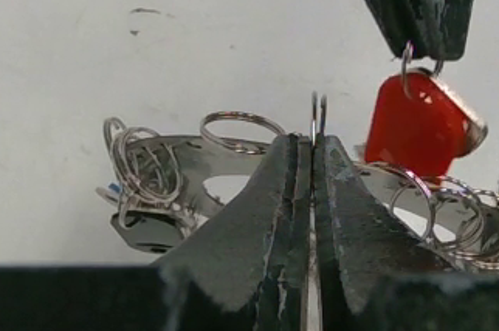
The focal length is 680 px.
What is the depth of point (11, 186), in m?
0.37
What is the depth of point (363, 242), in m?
0.09
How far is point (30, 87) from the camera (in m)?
0.39
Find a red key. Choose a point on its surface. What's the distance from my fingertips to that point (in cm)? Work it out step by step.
Where the fingertips would meet: at (314, 151), depth ≈ 14.9 cm
Red key: at (419, 119), depth ≈ 15.3 cm
Forward = object depth - fingertip depth = 15.3 - 14.9 = 0.4 cm
Right of the fingertips ≈ 2.4 cm
Down from the fingertips ≈ -0.7 cm
Straight-line distance = √(forward² + right² + down²) = √(0.4² + 2.4² + (-0.7)²) = 2.5 cm
